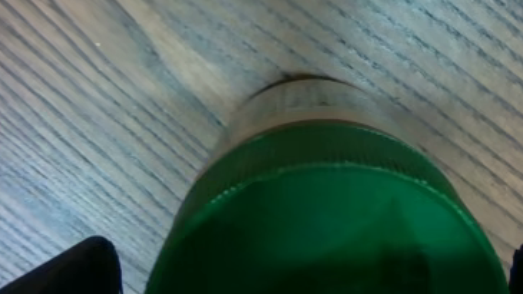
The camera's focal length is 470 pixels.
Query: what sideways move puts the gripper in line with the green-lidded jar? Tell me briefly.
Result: From here, 0.2cm to the right.
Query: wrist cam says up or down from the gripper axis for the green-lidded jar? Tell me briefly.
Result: Camera frame says up.
